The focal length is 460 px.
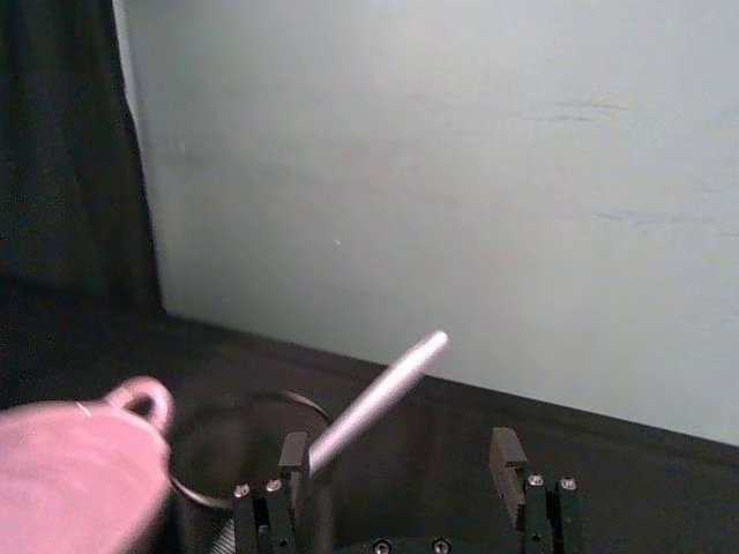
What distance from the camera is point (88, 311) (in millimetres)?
594

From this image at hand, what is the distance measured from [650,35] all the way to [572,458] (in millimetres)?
538

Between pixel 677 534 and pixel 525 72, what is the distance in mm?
569

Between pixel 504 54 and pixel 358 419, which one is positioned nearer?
pixel 358 419

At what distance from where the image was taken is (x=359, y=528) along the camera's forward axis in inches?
12.52

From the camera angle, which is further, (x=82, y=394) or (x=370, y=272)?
(x=370, y=272)

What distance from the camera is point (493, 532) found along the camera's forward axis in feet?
1.031

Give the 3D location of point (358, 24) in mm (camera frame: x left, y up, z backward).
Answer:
(16, 387, -690)

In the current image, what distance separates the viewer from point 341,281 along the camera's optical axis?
33.41 inches

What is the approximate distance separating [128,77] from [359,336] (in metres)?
0.656

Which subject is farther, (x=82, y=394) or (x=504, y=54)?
(x=504, y=54)

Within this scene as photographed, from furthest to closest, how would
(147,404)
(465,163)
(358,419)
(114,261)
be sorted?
(114,261), (465,163), (147,404), (358,419)

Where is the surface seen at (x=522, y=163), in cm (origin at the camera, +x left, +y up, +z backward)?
(-23.0, 17.1, -67.8)

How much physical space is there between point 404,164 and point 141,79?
1.764 ft

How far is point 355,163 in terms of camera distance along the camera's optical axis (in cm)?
76.5

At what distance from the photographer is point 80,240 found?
0.888 m

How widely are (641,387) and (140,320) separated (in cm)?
75.7

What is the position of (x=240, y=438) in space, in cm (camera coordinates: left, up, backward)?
(7.8, -9.8, -27.7)

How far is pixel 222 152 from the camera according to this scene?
0.845 metres

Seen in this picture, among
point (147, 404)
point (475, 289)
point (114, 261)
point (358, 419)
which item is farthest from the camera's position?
point (114, 261)

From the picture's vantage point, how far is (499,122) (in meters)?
0.670

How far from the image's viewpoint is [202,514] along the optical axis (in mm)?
205

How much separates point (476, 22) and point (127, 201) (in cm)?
70.4
